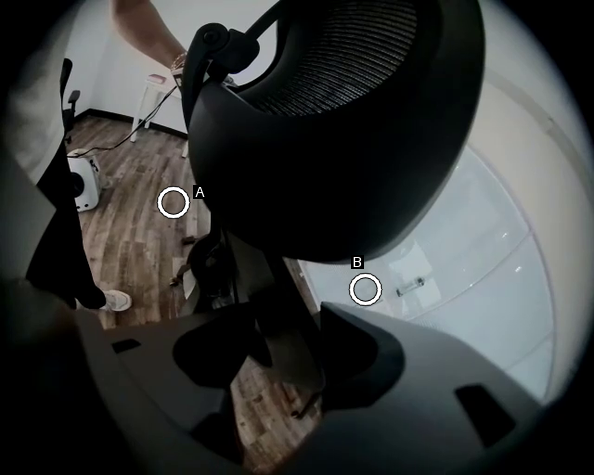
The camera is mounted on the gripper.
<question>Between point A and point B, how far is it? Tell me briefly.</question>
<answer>Straight-line distance, point B to point A: 1.943 metres.</answer>
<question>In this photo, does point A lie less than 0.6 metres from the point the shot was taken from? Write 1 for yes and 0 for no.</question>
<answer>0</answer>
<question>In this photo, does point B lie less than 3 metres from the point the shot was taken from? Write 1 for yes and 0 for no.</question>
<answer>1</answer>
